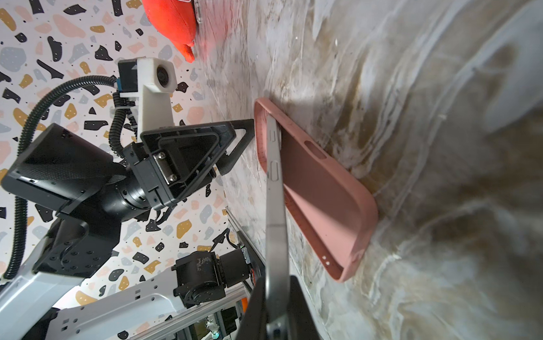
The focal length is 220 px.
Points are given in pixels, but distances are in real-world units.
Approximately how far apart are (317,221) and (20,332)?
1.335 feet

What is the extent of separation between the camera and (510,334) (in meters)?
0.069

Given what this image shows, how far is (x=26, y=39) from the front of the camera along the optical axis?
58.0 centimetres

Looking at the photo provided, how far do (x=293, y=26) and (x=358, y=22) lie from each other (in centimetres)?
5.9

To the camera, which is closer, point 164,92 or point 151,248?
point 164,92

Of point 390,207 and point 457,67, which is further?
point 390,207

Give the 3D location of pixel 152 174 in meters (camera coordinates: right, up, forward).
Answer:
(-0.108, -0.004, 0.201)

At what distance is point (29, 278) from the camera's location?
0.255m

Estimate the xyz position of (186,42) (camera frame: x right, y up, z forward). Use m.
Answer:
(-0.183, 0.256, 0.466)

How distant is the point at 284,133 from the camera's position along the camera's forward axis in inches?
6.98

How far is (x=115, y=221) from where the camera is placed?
27.3 centimetres

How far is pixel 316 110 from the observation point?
13.8 cm

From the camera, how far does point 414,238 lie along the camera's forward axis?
9.3cm

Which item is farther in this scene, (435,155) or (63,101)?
(63,101)

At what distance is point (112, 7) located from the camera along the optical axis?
63.4cm

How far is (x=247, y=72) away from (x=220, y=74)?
15.1 centimetres

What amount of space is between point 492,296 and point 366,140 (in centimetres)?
6.8
